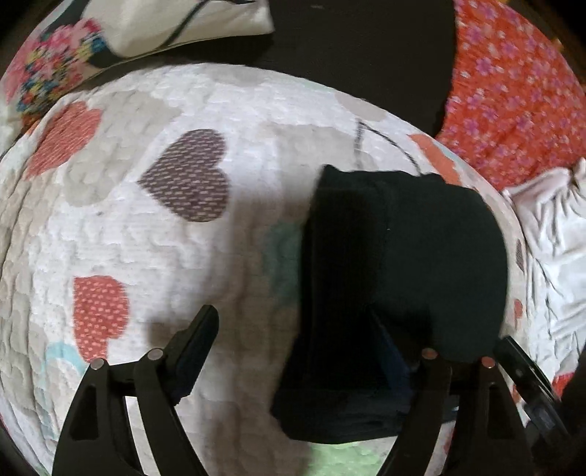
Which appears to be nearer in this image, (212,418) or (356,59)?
(212,418)

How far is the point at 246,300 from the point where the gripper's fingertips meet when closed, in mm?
28

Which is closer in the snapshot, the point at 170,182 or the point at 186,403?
the point at 186,403

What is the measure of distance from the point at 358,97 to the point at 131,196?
31.9 centimetres

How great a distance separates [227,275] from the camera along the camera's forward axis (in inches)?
5.28

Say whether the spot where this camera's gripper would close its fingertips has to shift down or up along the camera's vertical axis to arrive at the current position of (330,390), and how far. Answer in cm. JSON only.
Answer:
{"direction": "down", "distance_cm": 3.6}

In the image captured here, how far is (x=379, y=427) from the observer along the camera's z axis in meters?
0.10

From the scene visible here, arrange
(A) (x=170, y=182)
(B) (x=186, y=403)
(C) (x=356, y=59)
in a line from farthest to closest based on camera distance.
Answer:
(C) (x=356, y=59)
(A) (x=170, y=182)
(B) (x=186, y=403)

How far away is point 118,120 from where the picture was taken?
13.4 cm

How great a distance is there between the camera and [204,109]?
0.16 metres

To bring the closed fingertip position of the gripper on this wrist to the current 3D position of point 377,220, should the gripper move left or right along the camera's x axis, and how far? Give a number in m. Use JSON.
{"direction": "right", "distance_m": 0.048}

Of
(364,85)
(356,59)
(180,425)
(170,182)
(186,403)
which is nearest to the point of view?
(180,425)

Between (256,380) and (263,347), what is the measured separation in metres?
0.02

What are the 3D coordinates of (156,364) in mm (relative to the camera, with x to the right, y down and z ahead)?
(-49, 43, 62)

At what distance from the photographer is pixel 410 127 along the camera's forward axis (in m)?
0.27

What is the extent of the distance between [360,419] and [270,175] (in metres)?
0.17

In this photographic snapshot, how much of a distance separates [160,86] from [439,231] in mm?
276

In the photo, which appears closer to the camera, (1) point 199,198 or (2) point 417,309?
(2) point 417,309

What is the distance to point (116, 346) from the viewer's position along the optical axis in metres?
0.10

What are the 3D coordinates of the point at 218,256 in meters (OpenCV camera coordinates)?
(-0.046, 0.007, 0.136)

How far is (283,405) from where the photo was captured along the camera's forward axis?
10.2cm

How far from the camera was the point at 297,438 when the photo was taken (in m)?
0.10

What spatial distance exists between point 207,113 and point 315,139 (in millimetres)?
100

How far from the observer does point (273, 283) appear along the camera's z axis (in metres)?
0.14

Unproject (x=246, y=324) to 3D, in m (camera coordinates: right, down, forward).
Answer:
(-0.028, 0.048, 0.129)

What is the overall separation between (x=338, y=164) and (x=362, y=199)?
0.07 metres

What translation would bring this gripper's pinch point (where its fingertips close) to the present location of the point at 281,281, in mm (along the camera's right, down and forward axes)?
(-7, -12, 14)
